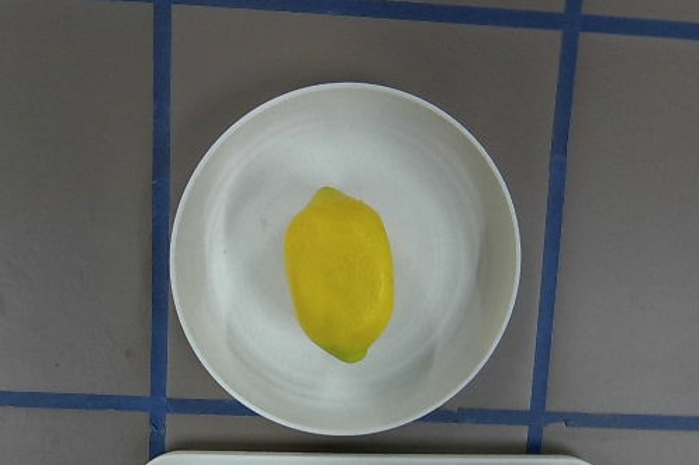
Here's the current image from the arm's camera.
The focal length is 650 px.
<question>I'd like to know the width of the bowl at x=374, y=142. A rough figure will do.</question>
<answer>It's about 20cm across.</answer>
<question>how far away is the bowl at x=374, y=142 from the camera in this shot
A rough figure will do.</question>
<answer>38cm, roughly.</answer>
